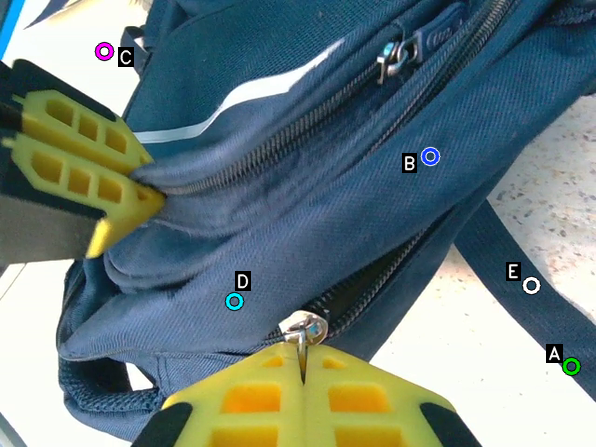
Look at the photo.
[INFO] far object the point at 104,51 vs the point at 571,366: the point at 104,51
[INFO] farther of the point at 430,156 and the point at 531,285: the point at 531,285
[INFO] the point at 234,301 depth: 0.10 m
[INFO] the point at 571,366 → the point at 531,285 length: 0.04 m
